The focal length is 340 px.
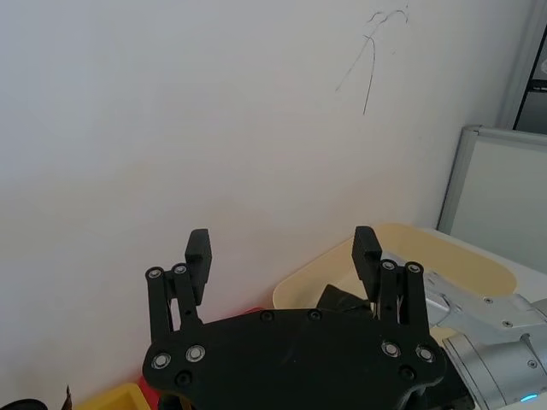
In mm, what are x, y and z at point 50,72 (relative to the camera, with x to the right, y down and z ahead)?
(-161, -99, 241)

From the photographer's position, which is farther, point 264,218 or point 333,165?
point 333,165

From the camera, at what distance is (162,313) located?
131 millimetres

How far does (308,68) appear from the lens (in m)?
0.410

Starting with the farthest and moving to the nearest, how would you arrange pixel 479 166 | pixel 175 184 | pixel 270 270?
pixel 479 166 > pixel 270 270 > pixel 175 184

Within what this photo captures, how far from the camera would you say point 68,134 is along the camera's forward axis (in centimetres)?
26.3

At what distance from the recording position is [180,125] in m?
0.325

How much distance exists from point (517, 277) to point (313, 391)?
72.5 centimetres

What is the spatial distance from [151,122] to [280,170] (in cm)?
18.3

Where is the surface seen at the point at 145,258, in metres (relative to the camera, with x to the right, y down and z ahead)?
(-0.134, 0.052, 0.351)

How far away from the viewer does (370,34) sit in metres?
0.466

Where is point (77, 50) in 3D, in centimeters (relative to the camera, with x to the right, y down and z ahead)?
(-14.6, -11.7, 24.7)

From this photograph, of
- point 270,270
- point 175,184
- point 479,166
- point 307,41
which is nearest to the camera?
point 175,184

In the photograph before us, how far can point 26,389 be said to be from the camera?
315mm

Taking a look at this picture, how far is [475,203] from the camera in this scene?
2.814ft

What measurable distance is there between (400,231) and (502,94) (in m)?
0.594

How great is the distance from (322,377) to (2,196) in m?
0.271

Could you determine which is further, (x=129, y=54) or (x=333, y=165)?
(x=333, y=165)

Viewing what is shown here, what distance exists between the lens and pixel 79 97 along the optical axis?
0.851ft

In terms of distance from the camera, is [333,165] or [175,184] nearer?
[175,184]

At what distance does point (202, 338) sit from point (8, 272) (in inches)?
9.91

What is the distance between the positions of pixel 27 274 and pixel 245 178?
0.232 meters

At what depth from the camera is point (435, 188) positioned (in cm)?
83.6
